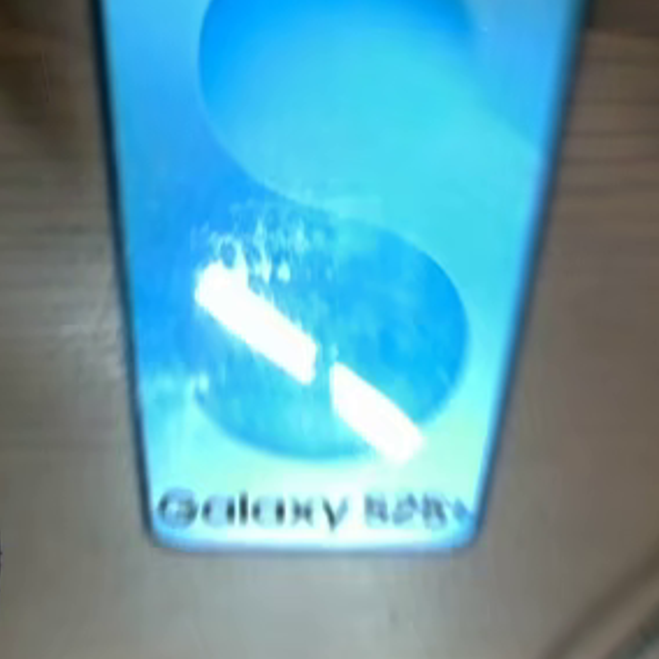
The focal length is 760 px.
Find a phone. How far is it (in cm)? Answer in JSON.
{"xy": [342, 15], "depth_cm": 11.1}
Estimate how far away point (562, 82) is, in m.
0.12
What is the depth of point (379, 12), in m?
0.11
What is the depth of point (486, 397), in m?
0.15
